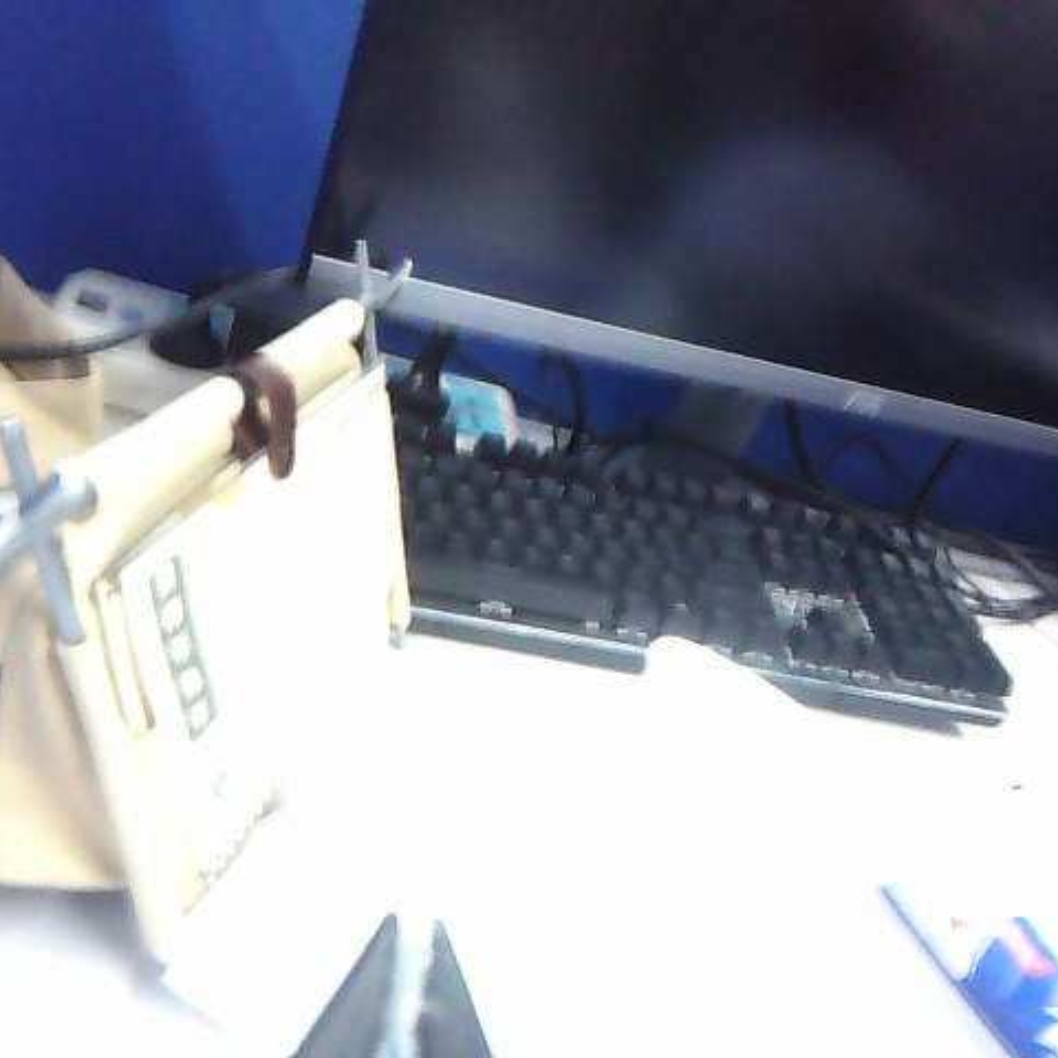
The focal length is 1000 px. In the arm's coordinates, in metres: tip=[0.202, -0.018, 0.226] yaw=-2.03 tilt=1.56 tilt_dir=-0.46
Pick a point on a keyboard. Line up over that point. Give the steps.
Keyboard: pixel (543, 552)
Going straight down, the gripper lands: below the picture
Offset right in the picture ≈ 0.073 m
Offset up in the picture ≈ 0.366 m
Picture right, in the arm's axes = (cos(yaw), sin(yaw)) = (cos(-2.03), sin(-2.03)) = (-0.443, -0.896)
Picture up, in the arm's axes = (-sin(yaw), cos(yaw)) = (0.896, -0.443)
Move = offset right × picture right + offset up × picture up = 0.073 × (-0.443, -0.896) + 0.366 × (0.896, -0.443) = (0.296, -0.228) m
New position = tip + move = (0.202, -0.018) + (0.296, -0.228) = (0.498, -0.246) m
Distance to move = √(0.296² + (-0.228)²) = 0.374 m
Lined up already (within 0.02 m)? 0.374 ≥ 0.02, so no
